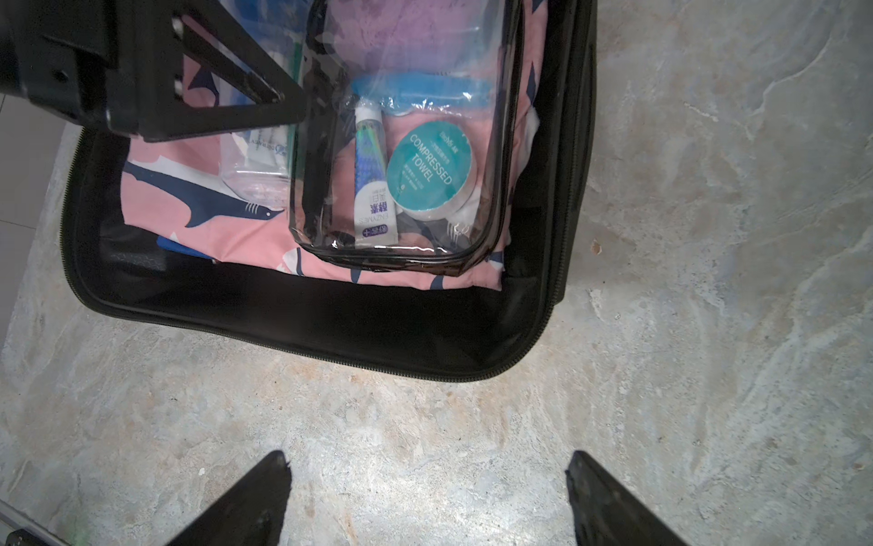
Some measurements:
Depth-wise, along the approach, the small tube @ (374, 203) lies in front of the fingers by 16.8 cm.
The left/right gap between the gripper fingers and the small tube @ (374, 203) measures 3.1 cm left.
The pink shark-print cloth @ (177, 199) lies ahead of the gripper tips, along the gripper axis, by 19.2 cm.
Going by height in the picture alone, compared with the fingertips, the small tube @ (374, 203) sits higher.
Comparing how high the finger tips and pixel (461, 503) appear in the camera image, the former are higher.
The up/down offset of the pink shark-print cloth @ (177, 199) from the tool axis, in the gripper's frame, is 4.0 cm up.
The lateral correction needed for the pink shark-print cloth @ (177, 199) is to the left.
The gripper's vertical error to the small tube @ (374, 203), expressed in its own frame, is 4.1 cm up.
